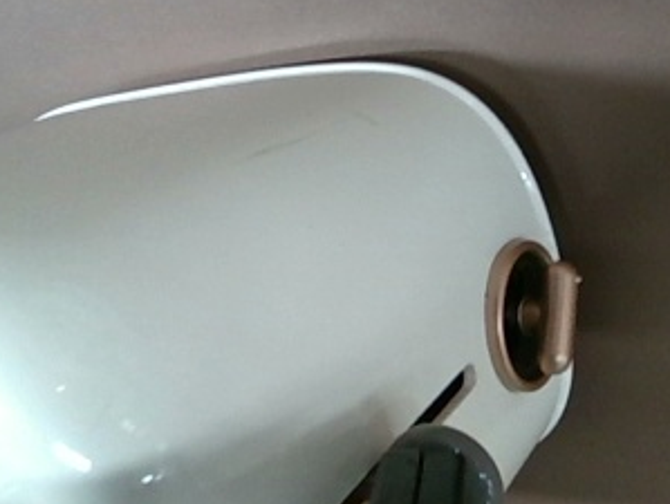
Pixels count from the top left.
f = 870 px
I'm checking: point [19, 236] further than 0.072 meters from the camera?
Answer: Yes.
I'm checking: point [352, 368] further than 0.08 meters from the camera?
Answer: Yes.
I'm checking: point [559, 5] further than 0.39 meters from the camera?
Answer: No.
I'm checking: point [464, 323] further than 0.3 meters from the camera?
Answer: No.
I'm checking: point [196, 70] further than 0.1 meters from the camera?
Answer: Yes.
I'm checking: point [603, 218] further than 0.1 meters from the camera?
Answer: Yes.
